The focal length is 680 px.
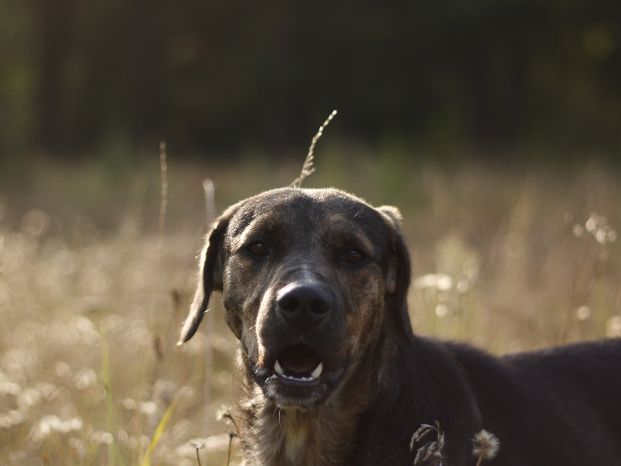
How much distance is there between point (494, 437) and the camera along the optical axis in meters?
2.10

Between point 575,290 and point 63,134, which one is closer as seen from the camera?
point 575,290

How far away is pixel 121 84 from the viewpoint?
31993 mm

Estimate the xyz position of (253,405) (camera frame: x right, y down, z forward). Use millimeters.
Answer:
(-216, 651, 2563)

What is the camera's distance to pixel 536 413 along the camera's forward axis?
8.35ft

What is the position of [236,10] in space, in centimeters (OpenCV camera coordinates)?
(-324, -975, 3000)

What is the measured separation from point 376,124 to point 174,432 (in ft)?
97.2

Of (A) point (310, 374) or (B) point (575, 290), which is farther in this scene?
(B) point (575, 290)

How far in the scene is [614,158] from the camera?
17729 millimetres

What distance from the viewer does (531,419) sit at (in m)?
2.53

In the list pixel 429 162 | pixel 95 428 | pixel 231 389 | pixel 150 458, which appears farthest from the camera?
pixel 429 162

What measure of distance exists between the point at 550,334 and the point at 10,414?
339cm

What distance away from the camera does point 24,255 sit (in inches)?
255

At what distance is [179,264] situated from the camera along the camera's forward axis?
7.46 m

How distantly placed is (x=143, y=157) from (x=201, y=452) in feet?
53.6

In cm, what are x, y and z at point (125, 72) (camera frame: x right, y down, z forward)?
(-862, -749, 3151)

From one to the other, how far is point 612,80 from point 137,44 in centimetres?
1845

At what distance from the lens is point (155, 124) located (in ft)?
95.2

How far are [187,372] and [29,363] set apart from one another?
3.80ft

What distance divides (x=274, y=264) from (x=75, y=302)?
3906mm

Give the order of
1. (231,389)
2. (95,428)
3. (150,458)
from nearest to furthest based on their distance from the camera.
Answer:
(150,458)
(95,428)
(231,389)

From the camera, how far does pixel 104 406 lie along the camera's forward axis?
407cm

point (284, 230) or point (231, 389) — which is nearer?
point (284, 230)
